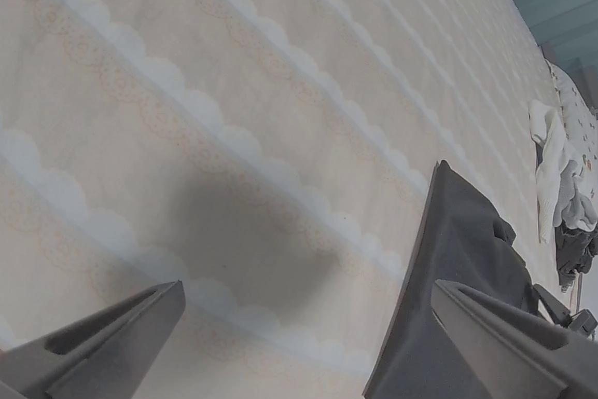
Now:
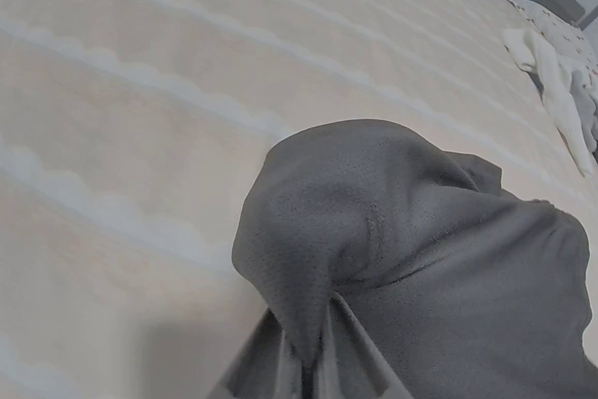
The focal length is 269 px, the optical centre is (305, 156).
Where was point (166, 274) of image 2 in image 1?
[309, 227]
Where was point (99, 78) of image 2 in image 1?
[273, 52]
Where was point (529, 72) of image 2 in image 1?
[537, 144]
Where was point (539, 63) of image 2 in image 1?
[548, 140]
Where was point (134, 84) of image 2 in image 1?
[300, 70]
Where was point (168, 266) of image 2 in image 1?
[311, 222]
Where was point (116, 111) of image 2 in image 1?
[287, 91]
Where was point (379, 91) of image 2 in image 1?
[440, 132]
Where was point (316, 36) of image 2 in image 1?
[415, 70]
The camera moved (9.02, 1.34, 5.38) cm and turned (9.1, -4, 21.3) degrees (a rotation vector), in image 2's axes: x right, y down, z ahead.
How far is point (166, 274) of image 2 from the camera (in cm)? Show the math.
In image 1: (309, 227)
Lens distortion: too large to triangulate
Depth ≈ 9.7 cm
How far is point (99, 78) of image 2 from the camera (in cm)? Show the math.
In image 1: (273, 52)
Lens distortion: too large to triangulate
Depth ≈ 12.8 cm
